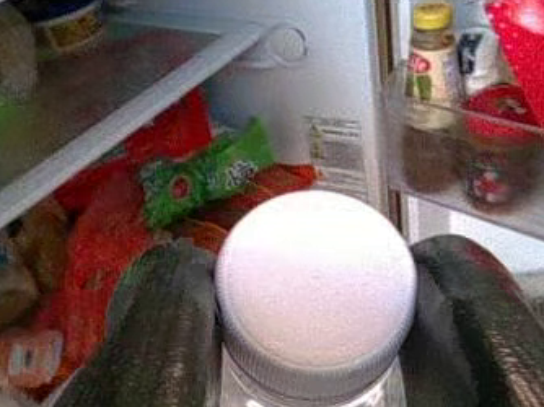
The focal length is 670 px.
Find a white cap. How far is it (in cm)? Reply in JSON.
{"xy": [316, 271], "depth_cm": 9.1}
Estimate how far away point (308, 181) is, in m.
0.75
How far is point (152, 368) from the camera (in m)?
0.07
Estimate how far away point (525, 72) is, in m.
0.44
